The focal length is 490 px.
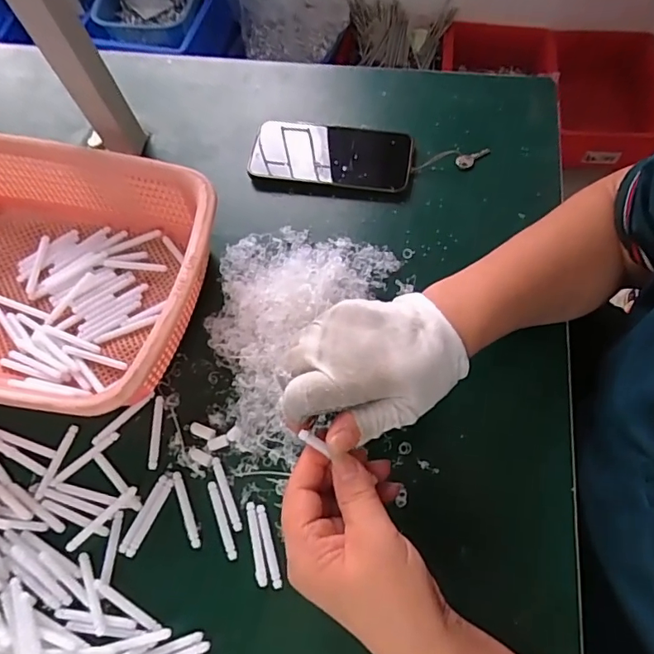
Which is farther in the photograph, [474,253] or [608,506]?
[474,253]

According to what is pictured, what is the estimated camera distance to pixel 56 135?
0.570 meters

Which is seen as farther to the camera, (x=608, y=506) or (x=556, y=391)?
(x=556, y=391)

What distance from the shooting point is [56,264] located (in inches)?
19.01

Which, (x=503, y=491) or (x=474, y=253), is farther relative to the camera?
(x=503, y=491)

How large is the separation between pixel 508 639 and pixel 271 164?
527 mm

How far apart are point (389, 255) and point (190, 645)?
1.115ft

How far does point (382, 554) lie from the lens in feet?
0.842

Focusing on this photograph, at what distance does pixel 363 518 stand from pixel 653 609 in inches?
6.77

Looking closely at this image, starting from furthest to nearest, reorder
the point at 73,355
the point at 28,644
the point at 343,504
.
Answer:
the point at 73,355 → the point at 28,644 → the point at 343,504

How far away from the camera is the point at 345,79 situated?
54.5 centimetres

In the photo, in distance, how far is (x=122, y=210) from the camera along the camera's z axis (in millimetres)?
483

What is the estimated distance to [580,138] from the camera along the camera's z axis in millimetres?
1225

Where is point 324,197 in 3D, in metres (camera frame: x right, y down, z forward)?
(0.000, -0.128, 0.488)

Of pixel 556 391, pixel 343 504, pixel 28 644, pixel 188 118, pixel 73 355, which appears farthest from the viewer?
pixel 188 118

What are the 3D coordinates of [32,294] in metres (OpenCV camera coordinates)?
(-0.259, -0.028, 0.471)

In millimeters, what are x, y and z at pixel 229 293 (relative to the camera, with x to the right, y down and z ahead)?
(-83, -29, 445)

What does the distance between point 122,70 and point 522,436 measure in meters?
0.579

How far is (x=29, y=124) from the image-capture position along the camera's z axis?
576 millimetres

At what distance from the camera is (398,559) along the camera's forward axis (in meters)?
0.257

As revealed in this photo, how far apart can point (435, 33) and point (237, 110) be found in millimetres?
1081

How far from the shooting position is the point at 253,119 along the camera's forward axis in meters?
0.545

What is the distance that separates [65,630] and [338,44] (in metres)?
1.385
